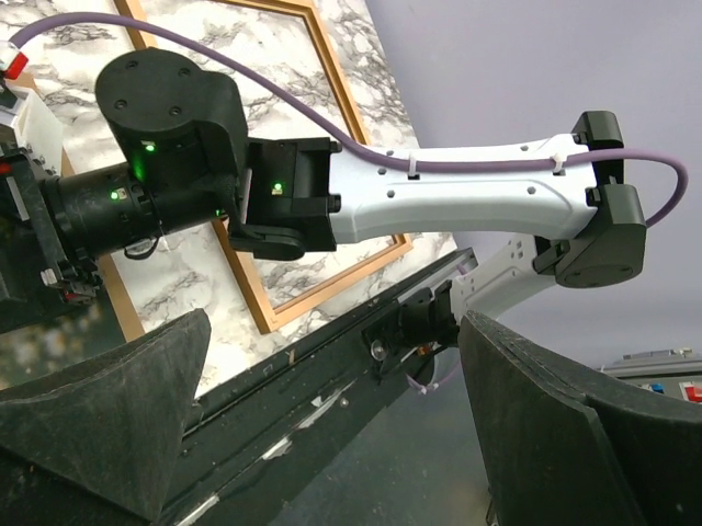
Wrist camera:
### How far does the spot at (316, 230) lie from the point of view of this shot? A rough figure will do.
Approx. 31 cm

### For this image, determine the depth of the spot at (412, 184). A rough figure will do.
Approx. 30 cm

### Say the depth of the spot at (111, 415). A rough figure will do.
Approx. 9 cm

### Depth-wise, how much farther is the spot at (281, 282) than the spot at (538, 166)? A rough figure will do.
Approx. 24 cm

### the camera and the spot at (139, 208) more than 20 cm apart?
Yes

### Can you tell how far the spot at (195, 191) is from the camera? A rough figure will do.
Approx. 28 cm

